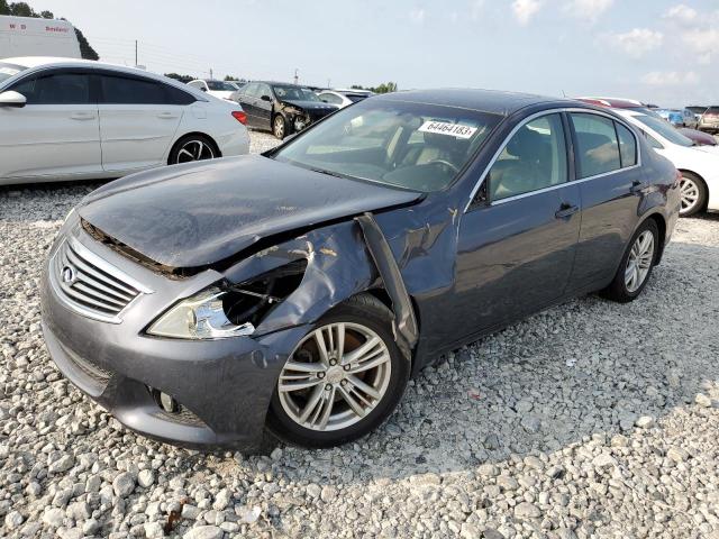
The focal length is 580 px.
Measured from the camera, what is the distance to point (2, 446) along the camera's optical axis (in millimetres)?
2467

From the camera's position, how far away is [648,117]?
926cm

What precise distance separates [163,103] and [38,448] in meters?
5.36

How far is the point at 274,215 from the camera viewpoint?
261 cm

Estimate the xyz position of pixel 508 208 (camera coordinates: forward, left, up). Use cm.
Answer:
(318, -82, 34)

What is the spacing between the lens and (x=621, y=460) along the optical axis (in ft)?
9.23

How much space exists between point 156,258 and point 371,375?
3.59 feet

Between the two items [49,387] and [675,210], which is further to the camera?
[675,210]

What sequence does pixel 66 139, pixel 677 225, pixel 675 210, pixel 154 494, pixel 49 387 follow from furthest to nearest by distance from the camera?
pixel 677 225, pixel 66 139, pixel 675 210, pixel 49 387, pixel 154 494

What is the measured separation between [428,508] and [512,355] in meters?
1.54

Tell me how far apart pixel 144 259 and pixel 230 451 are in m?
0.89

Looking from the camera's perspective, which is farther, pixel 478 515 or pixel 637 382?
pixel 637 382

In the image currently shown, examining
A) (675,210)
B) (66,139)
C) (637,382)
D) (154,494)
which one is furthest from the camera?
(66,139)

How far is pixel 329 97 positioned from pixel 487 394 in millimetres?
14626

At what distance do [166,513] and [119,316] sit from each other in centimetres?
78

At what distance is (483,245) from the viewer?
3.01 m

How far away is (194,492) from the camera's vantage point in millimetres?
2328

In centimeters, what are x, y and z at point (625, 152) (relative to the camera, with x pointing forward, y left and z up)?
(434, -199, 88)

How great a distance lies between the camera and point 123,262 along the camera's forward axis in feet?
7.86

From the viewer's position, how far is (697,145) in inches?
351

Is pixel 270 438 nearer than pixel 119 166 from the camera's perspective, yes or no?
Yes

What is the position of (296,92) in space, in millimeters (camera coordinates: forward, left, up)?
(14633, 1603, 4467)

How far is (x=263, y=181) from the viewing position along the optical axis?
309 centimetres
